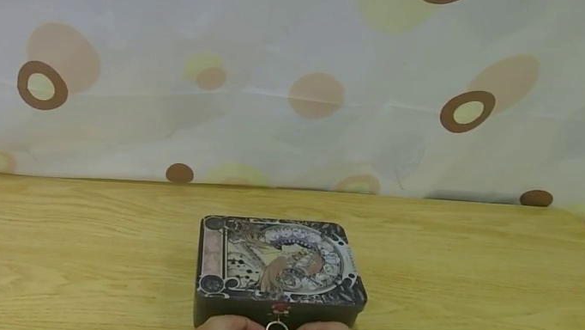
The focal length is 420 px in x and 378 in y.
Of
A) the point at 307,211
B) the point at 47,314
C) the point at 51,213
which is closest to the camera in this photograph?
the point at 47,314

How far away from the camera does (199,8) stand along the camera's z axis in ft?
1.589

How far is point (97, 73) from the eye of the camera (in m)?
0.505

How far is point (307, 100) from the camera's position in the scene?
1.978ft

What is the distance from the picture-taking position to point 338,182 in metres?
0.712

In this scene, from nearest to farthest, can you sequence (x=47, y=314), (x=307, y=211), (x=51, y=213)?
(x=47, y=314) → (x=51, y=213) → (x=307, y=211)

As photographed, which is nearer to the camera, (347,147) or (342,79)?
(342,79)

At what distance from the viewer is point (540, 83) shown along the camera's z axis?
24.66 inches

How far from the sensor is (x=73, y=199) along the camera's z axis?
0.600 meters

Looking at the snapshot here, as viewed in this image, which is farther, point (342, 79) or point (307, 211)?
point (307, 211)

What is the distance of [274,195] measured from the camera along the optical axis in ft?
2.277

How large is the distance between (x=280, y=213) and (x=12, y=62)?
0.438m

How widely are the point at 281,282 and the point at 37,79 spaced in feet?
1.339

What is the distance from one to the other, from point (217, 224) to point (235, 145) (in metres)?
0.170

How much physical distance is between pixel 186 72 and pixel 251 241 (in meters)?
0.254

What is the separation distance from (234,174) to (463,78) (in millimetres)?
350

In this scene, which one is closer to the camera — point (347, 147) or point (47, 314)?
point (47, 314)

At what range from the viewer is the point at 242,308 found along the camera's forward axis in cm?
42.6

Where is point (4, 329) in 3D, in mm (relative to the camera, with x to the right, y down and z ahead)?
(-302, 194, 412)

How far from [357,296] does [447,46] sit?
0.358 m

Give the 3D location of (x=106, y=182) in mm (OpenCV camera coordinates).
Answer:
(-297, 32, 646)

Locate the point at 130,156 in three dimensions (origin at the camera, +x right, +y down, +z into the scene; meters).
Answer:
(-0.247, -0.013, 0.620)

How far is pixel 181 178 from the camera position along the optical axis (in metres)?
0.656
